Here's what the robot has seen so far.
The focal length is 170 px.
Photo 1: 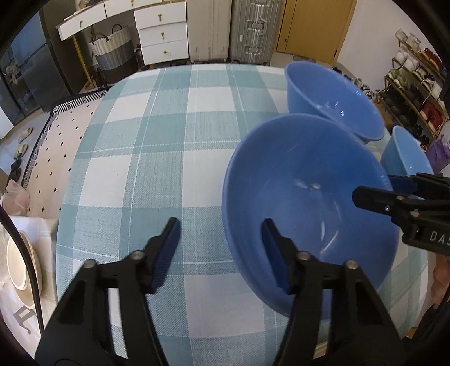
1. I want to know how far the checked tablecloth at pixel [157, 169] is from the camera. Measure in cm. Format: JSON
{"estimate_cm": 22.9}
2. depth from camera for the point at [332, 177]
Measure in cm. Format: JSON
{"estimate_cm": 18.8}
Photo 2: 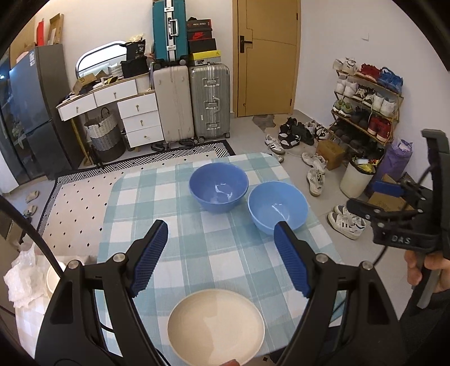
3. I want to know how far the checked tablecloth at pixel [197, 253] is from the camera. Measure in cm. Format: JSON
{"estimate_cm": 53.2}
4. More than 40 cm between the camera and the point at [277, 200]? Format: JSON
{"estimate": true}
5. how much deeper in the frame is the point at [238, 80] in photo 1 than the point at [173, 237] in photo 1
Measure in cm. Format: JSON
{"estimate_cm": 24.7}
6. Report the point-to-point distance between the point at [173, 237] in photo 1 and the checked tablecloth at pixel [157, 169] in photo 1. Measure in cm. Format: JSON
{"estimate_cm": 15.1}
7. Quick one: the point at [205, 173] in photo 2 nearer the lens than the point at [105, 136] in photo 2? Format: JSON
{"estimate": true}
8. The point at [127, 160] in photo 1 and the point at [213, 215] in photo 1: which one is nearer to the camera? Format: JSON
{"estimate": "point at [213, 215] in photo 1"}
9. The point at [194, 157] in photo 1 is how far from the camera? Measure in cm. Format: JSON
{"estimate_cm": 24.1}
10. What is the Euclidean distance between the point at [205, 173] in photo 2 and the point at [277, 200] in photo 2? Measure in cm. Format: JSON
{"estimate_cm": 31.4}
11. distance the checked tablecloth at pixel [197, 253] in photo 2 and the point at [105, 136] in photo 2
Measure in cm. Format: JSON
{"estimate_cm": 175.7}
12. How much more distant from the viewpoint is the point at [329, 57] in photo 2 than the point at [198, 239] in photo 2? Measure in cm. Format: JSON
{"estimate_cm": 106.4}
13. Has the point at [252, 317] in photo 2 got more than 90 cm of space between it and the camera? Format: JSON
{"estimate": false}
